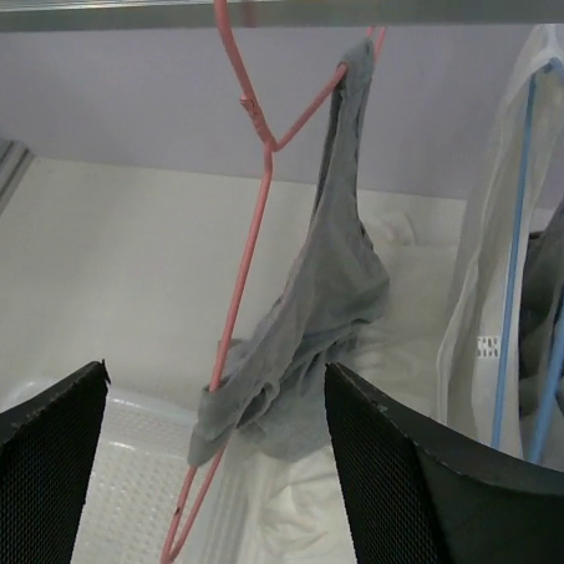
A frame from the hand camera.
<question>State whether the grey garment located at (545,273) appears left or right of the gripper.</question>
<answer>Right.</answer>
<question>Looking at the image, how far left or right of the fingertips is the white garment located at (466,374)?</question>
<answer>Right 7 in.</answer>
<question>Suppose you drive the end effector forward by 10 in. Would you still come up short of the grey garment located at (545,273)?</question>
<answer>No.</answer>
